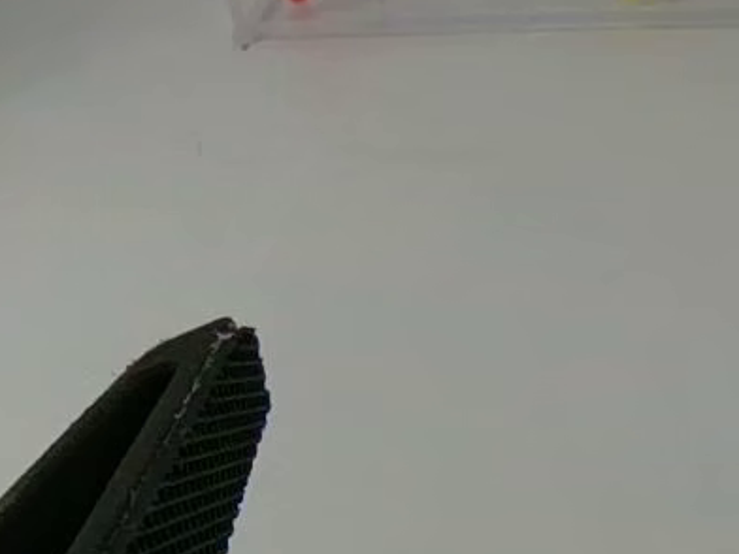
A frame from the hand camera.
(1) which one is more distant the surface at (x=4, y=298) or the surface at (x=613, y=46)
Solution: the surface at (x=613, y=46)
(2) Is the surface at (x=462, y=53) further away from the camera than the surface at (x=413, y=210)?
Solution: yes
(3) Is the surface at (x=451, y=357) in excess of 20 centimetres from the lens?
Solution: yes
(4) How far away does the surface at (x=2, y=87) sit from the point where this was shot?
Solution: 57 centimetres
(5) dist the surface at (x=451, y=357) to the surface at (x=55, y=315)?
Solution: 13 centimetres
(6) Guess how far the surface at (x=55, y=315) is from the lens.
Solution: 41 centimetres
